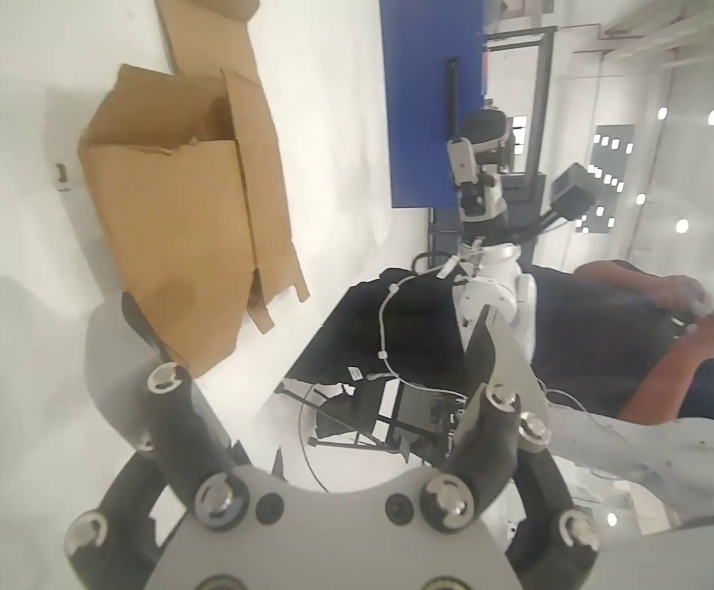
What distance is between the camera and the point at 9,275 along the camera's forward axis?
0.104m

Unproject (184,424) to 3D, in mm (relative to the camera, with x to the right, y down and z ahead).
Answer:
(-42, 32, 71)

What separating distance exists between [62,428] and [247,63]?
9.89 inches

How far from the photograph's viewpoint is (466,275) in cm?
44.4

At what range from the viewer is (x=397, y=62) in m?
0.548

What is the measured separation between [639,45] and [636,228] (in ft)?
9.972

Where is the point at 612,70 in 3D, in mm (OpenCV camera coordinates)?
(4463, -3915, 5142)

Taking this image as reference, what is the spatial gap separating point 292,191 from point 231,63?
0.360ft

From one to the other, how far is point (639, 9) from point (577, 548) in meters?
8.020

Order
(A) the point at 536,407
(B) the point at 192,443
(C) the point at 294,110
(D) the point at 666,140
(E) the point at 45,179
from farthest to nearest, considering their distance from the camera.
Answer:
(D) the point at 666,140, (C) the point at 294,110, (E) the point at 45,179, (A) the point at 536,407, (B) the point at 192,443

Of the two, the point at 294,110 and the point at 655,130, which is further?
the point at 655,130

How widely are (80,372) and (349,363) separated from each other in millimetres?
865

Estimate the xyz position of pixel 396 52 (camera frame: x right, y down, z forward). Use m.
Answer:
(0.072, -0.436, 0.542)

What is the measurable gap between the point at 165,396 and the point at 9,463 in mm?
106

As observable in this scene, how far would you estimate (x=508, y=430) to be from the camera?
78mm

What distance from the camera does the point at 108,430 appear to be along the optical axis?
0.469 feet

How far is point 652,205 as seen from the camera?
16.986 ft

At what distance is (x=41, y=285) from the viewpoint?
4.50 inches

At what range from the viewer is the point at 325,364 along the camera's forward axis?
3.367 feet

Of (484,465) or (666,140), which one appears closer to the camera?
(484,465)

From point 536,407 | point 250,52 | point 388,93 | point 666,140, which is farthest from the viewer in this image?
point 666,140

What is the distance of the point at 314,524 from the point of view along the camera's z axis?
0.055 m

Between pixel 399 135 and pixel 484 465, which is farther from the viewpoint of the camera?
pixel 399 135
